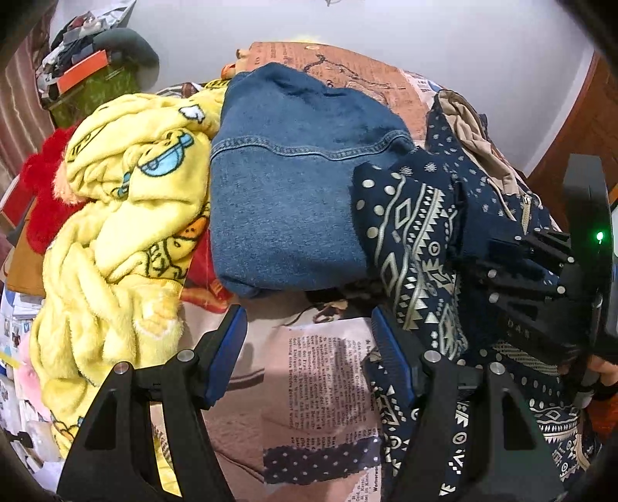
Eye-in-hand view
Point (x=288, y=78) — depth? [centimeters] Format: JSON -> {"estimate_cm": 23.7}
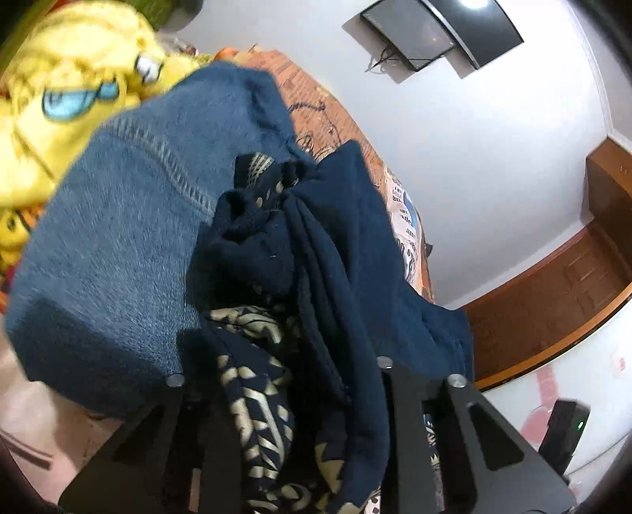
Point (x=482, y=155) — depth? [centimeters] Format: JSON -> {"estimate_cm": 108.2}
